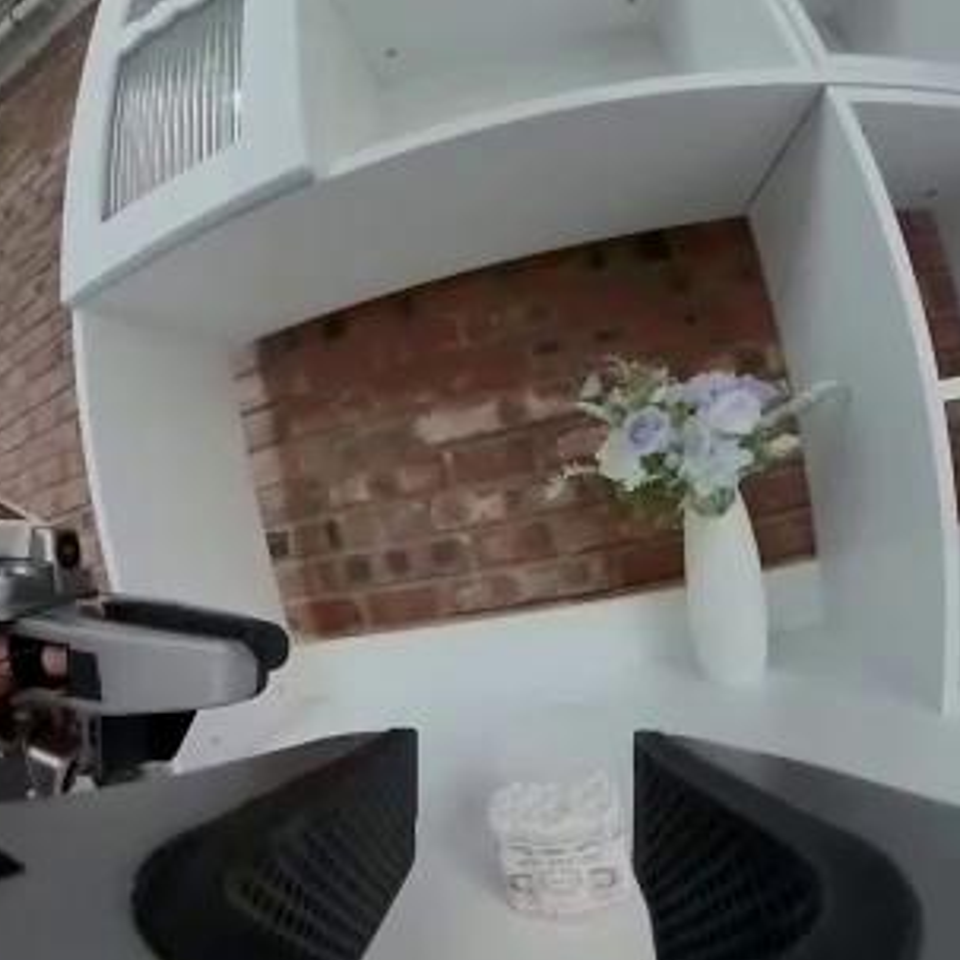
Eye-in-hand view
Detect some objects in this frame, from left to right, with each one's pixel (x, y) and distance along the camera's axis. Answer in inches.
purple flower bouquet: [692, 441], 15.1 in
white vase: [727, 594], 16.9 in

